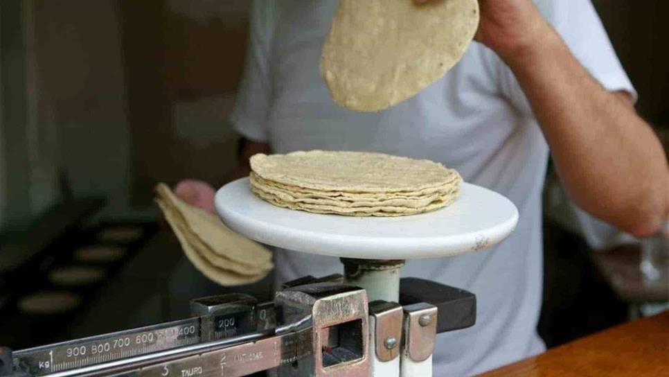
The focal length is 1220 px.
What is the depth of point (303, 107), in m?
1.314
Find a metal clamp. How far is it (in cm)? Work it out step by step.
Location: (420, 330)
Edges: (418, 361), (421, 302)
Size in pixels = sqrt((421 - 418)**2 + (361 - 302)**2) = 59 px
True size ~ 4.2 cm
Distance from the camera = focal length * true size / size in pixels = 1220 * 4.2 / 59 = 86.8 cm
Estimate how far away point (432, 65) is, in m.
0.993
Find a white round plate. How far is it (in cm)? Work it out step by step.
Location: (373, 232)
Edges: (224, 222), (512, 230)
Size in pixels = sqrt((512 - 224)**2 + (230 - 222)**2) = 288 px
True size ~ 19.9 cm
Distance from the camera = focal length * true size / size in pixels = 1220 * 19.9 / 288 = 84.3 cm
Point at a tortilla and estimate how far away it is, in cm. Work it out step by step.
Location: (353, 183)
Edges: (249, 177), (459, 188)
Size in pixels = sqrt((459 - 249)**2 + (188 - 177)**2) = 210 px
True size ~ 15.5 cm
Distance from the camera = focal length * true size / size in pixels = 1220 * 15.5 / 210 = 90.0 cm
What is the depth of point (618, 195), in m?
1.209
